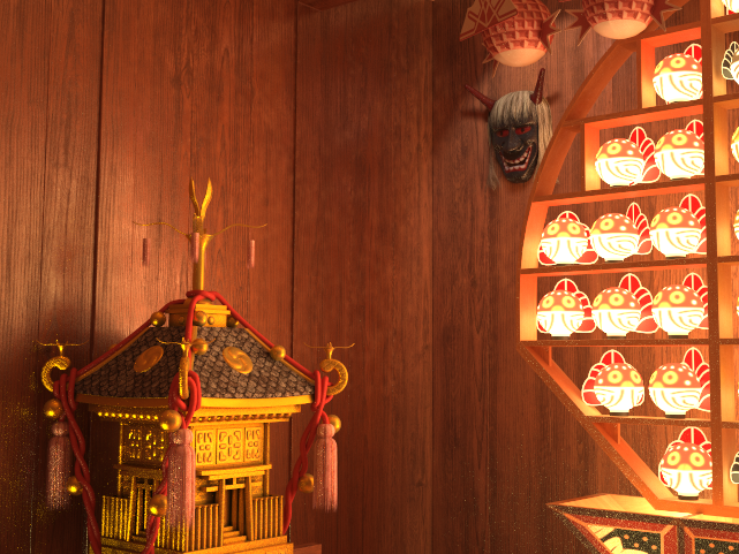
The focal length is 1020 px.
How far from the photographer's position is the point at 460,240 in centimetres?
406

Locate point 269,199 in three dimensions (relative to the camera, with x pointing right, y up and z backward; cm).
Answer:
(-34, 26, -344)

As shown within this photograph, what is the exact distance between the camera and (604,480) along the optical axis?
11.8 feet

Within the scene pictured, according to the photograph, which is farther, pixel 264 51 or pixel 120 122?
pixel 264 51

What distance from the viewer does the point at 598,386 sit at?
2950 millimetres

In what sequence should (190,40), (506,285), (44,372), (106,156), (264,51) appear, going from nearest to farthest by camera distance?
(44,372) → (106,156) → (190,40) → (264,51) → (506,285)

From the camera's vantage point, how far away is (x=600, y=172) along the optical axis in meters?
3.01

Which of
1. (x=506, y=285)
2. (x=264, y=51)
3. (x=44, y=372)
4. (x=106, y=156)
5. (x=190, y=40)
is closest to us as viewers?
(x=44, y=372)

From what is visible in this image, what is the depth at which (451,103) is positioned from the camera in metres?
4.14

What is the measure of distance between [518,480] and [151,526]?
174 cm

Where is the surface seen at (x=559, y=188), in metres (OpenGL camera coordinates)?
(0.71, 0.33, -3.79)

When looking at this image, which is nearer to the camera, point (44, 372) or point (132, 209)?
point (44, 372)

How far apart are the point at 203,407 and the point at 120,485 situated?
0.42 metres

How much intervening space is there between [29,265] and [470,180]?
190 centimetres

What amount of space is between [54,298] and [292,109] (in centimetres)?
116

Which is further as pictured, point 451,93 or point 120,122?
point 451,93

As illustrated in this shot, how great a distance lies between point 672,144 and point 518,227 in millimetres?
1096

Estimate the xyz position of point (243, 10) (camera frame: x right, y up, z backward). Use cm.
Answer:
(-42, 89, -339)

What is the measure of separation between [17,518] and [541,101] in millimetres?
2343

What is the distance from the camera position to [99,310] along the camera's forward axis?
9.44 ft

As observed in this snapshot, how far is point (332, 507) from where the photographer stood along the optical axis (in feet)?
8.96

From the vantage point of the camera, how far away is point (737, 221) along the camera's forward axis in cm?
273

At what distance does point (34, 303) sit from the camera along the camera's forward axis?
107 inches
